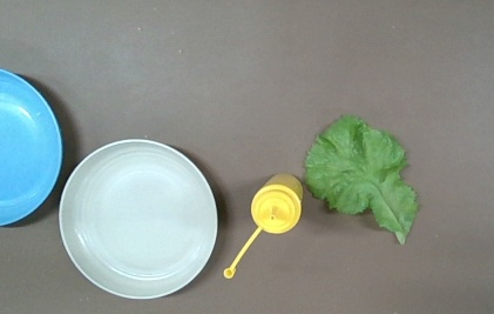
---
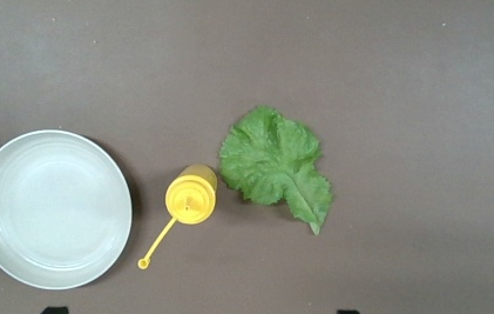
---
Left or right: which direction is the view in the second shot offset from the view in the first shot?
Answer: Right
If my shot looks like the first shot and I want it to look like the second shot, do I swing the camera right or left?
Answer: Right
